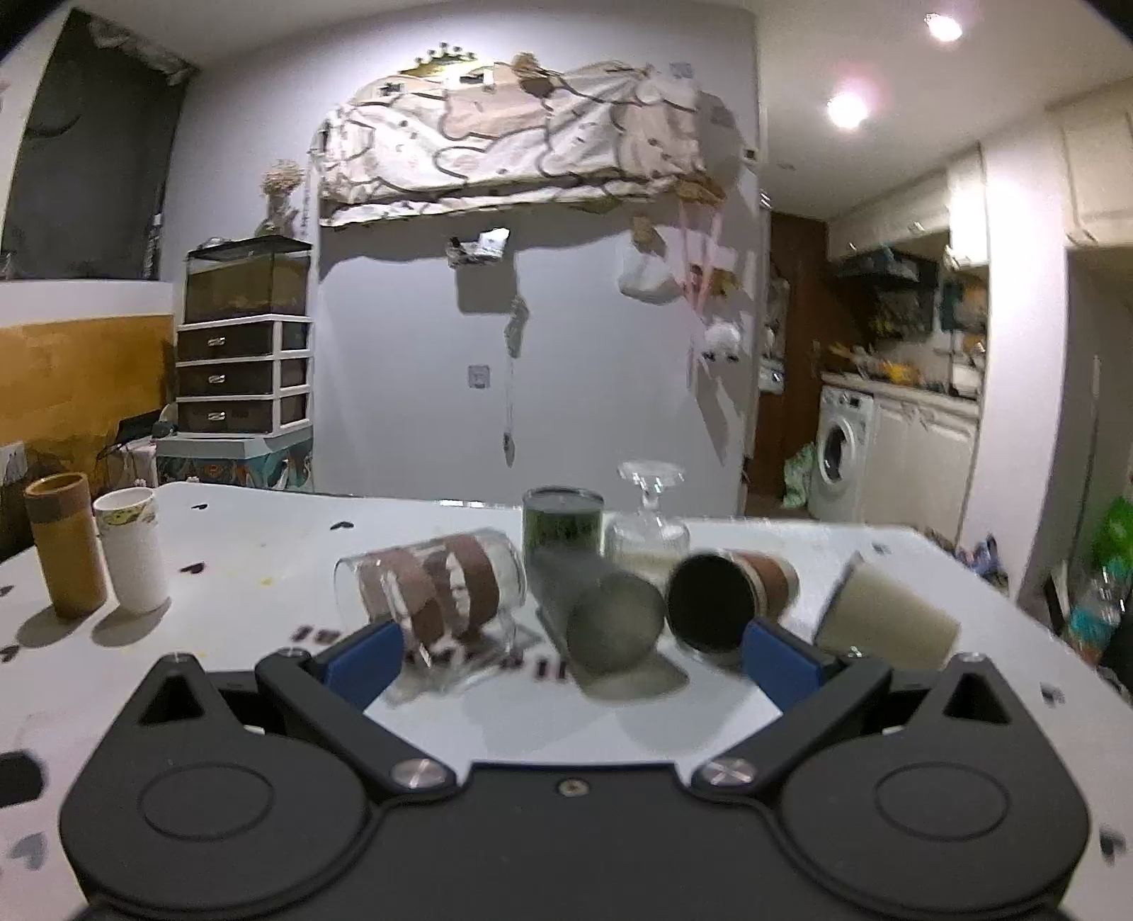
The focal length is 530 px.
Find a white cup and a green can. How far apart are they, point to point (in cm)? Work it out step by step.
White cup: at (127, 513), depth ≈ 30.3 cm
Green can: at (560, 516), depth ≈ 43.2 cm
Offset across the image ≈ 34.2 cm
Depth offset = 43.2 - 30.3 = 12.9 cm
Total distance = sqrt(offset across the image^2 + depth offset^2) = sqrt(34.2^2 + 12.9^2) = 36.6 cm
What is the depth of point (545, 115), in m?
1.007
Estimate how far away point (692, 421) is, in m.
1.219
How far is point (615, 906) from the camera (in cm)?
3.8
